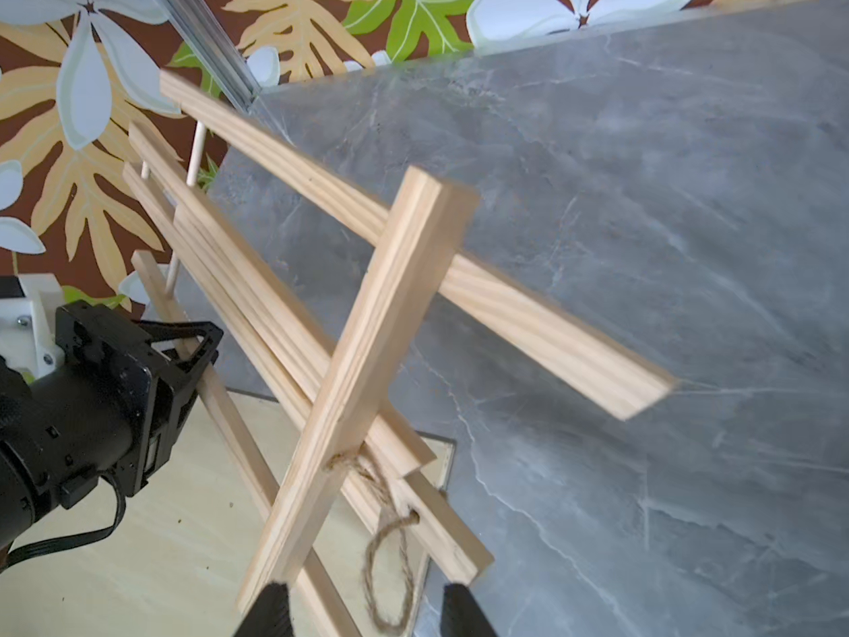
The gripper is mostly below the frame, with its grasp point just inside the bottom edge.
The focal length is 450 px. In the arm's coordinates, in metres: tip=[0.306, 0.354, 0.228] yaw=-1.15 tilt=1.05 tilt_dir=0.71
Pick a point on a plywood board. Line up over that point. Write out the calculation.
Plywood board: pixel (104, 629)
Going straight down, the gripper lands at: (531, 623)
Offset right in the image ≈ -0.356 m
Offset up in the image ≈ -0.006 m
Image right, in the arm's axes = (cos(yaw), sin(yaw)) = (cos(-1.15), sin(-1.15)) = (0.408, -0.913)
Image up, in the arm's axes = (-sin(yaw), cos(yaw)) = (0.913, 0.408)
Move = offset right · image right + offset up · image up = -0.356 · (0.408, -0.913) + (-0.006) · (0.913, 0.408) = (-0.151, 0.323) m
Target = tip + move = (0.306, 0.354) + (-0.151, 0.323) = (0.155, 0.677) m
Length of the move = √((-0.151)² + 0.323²) = 0.357 m
Already lined up (within 0.02 m)? 0.357 ≥ 0.02, so no
